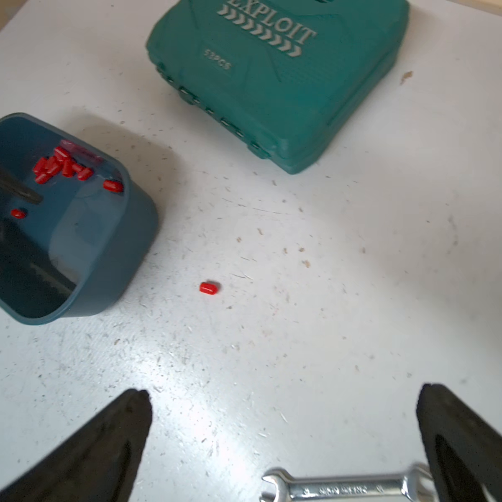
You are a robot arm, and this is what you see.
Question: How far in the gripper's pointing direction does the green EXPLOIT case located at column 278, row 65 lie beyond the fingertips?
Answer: Roughly 263 mm.

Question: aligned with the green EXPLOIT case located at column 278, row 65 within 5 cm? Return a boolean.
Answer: false

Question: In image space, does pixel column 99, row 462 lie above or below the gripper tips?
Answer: Below.

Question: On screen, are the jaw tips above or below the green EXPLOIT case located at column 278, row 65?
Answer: Below.

